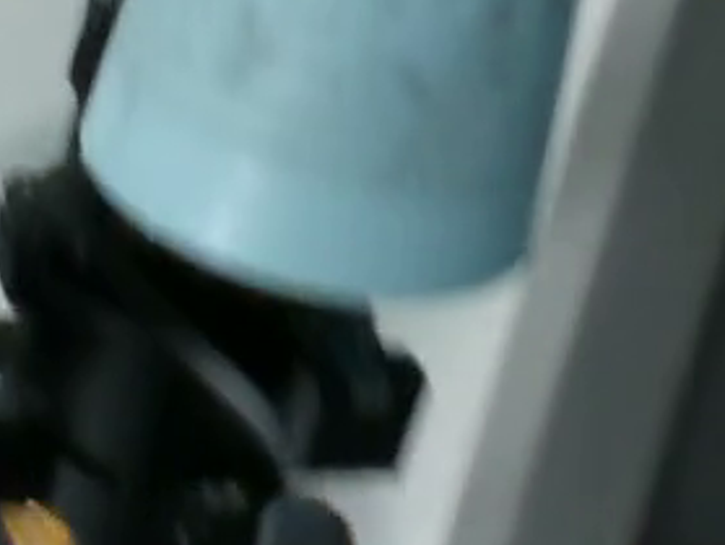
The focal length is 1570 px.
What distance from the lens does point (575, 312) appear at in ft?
2.613

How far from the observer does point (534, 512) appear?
83.8 centimetres

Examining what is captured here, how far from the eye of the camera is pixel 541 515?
843 mm

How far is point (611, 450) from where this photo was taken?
85.0 cm

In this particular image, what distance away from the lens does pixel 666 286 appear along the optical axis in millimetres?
834

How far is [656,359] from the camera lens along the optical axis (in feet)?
2.768

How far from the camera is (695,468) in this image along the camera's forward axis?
25.90 inches

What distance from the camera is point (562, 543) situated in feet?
2.799

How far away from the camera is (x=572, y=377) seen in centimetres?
83.0
